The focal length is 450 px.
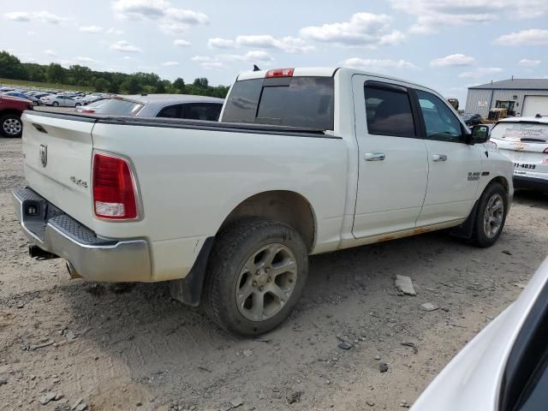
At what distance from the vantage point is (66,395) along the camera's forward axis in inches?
98.2

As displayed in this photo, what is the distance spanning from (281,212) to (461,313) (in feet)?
5.68

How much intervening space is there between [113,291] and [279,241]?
1.58 meters

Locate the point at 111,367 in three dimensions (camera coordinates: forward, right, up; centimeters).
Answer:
(276, -101, -101)

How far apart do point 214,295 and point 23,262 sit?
2338 mm

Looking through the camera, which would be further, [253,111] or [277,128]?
[253,111]

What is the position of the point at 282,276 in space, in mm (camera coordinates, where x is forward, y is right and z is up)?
(3301, 60, -530)

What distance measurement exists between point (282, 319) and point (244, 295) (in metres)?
0.44

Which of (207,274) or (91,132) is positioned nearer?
(91,132)

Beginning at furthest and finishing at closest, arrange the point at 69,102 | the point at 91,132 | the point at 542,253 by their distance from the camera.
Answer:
the point at 69,102 → the point at 542,253 → the point at 91,132

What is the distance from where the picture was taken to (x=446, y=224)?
190 inches

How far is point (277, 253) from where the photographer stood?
321 centimetres

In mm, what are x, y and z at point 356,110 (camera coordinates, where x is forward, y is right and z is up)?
(3652, 678, 784)

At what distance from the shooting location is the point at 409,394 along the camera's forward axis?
104 inches

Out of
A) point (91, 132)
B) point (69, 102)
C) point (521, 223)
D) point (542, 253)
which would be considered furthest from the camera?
point (69, 102)

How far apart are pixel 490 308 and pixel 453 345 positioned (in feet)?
2.75

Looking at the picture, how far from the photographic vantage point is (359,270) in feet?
14.7

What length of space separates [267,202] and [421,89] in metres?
2.19

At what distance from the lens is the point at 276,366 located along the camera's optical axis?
2863 mm

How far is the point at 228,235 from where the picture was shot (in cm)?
293

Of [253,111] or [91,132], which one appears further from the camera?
[253,111]

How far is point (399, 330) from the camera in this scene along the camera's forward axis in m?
3.36

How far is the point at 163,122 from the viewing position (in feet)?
9.18
